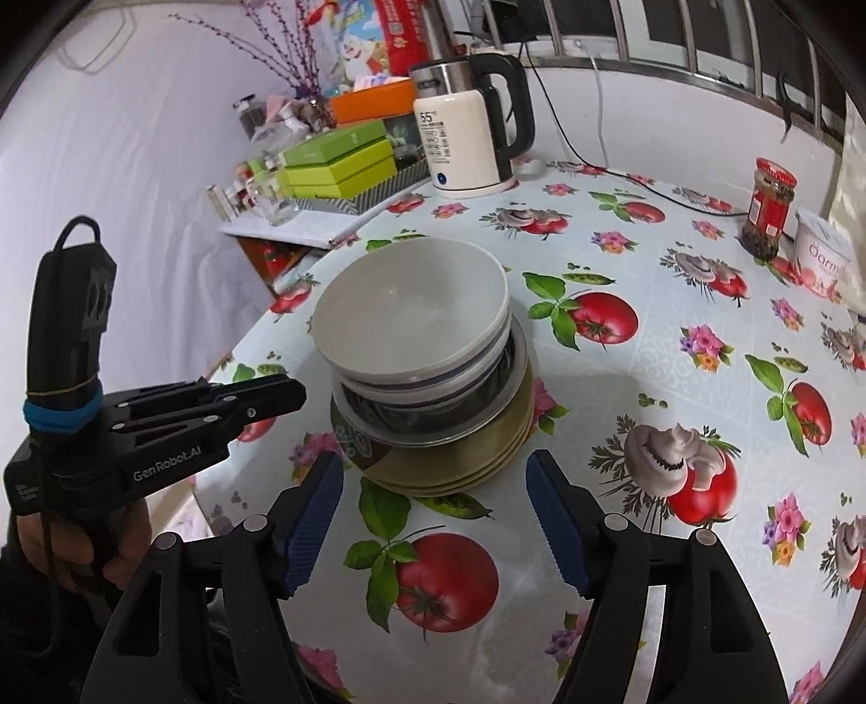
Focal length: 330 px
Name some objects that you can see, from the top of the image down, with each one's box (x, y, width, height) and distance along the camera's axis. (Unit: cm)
- white electric kettle: [410, 53, 125, 145], 37.3 cm
- orange box: [329, 79, 87, 47], 51.6 cm
- green box: [280, 120, 105, 47], 47.7 cm
- green box: [285, 138, 108, 48], 51.8 cm
- green box: [293, 157, 104, 41], 55.8 cm
- glass jar: [247, 175, 52, 51], 66.8 cm
- white bowl: [312, 238, 198, 146], 19.9 cm
- white bowl: [335, 316, 176, 90], 15.7 cm
- stainless steel bowl: [332, 318, 195, 129], 17.9 cm
- beige plate: [331, 364, 203, 129], 19.5 cm

